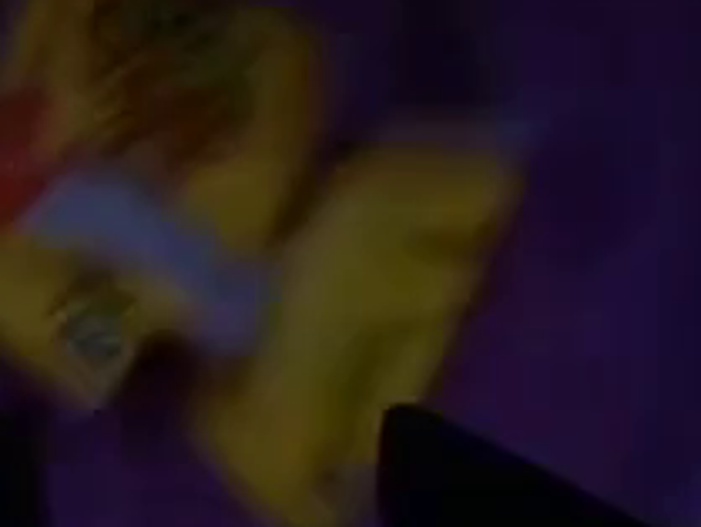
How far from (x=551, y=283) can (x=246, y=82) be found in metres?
0.059

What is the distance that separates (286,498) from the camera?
17.4 cm

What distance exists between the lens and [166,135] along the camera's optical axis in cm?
18.0

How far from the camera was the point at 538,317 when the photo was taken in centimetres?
16.8

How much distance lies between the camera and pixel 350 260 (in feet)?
0.582

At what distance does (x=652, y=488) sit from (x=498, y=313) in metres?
0.040

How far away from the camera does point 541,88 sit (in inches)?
6.68

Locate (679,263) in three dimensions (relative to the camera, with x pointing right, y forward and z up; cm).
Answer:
(4.1, 15.0, 0.0)

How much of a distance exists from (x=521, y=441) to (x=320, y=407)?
0.103ft

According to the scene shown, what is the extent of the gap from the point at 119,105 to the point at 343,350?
0.180ft

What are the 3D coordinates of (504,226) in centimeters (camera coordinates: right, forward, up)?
(2.3, 17.6, 0.6)

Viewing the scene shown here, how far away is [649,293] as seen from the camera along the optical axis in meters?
0.153

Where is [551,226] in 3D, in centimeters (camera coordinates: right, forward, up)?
(2.8, 16.9, 0.5)

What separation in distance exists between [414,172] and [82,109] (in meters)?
0.055

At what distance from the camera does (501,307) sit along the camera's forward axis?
175 millimetres

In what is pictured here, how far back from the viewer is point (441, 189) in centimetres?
17.6

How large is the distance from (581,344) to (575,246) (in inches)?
0.56

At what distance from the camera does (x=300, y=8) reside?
0.622 ft
